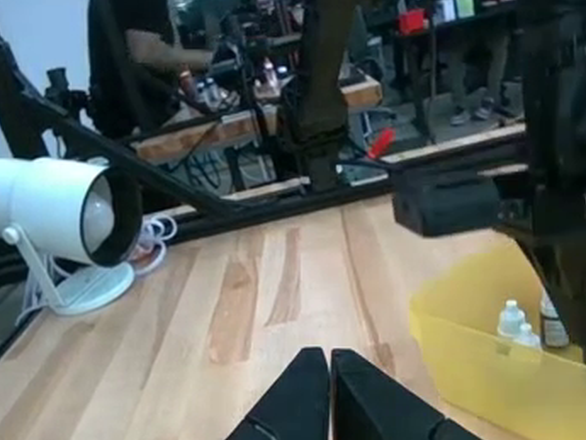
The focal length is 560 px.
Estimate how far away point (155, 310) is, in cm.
58.3
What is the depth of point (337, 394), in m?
0.090
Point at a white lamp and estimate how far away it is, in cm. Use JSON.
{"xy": [43, 199], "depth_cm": 55.5}
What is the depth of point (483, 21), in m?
3.685
